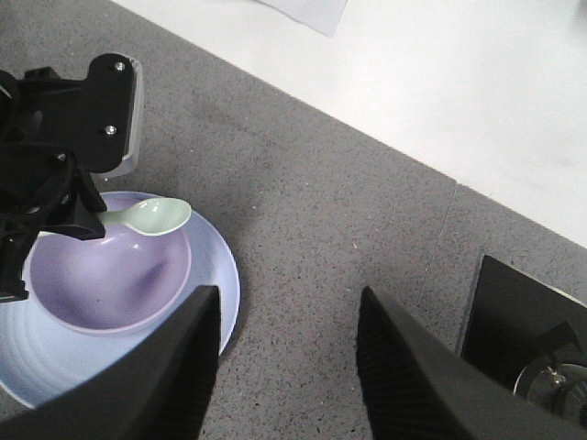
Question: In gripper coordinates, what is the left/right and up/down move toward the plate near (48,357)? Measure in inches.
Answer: It's 8.2 inches left and 7.5 inches down in the gripper's frame.

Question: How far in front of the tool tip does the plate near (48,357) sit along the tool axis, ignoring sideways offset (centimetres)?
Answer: Looks like 21.7 centimetres.

